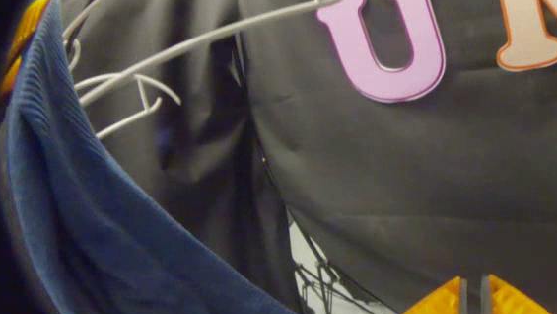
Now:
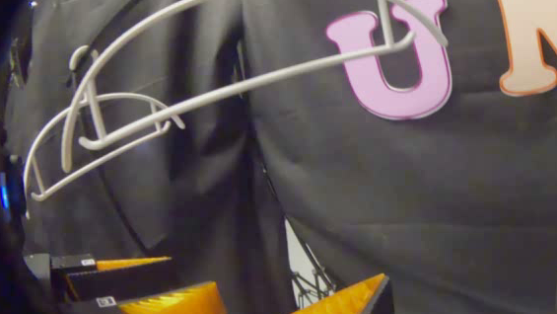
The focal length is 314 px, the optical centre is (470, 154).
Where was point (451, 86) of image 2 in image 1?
[444, 63]
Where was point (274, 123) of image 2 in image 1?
[271, 110]
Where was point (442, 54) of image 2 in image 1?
[433, 29]
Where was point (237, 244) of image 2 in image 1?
[235, 235]
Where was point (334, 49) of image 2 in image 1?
[324, 30]
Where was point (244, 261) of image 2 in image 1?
[244, 252]
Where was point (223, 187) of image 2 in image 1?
[217, 176]
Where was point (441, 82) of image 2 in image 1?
[434, 59]
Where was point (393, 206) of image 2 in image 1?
[391, 197]
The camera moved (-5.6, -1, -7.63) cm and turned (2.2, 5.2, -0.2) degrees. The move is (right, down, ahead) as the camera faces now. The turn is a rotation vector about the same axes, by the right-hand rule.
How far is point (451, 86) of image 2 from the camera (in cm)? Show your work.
In image 1: (444, 63)
Lens distortion: too large to triangulate
Depth by eye ≈ 62.5 cm
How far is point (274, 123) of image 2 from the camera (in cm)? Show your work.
In image 1: (271, 110)
Lens distortion: too large to triangulate
Depth by eye ≈ 74.8 cm
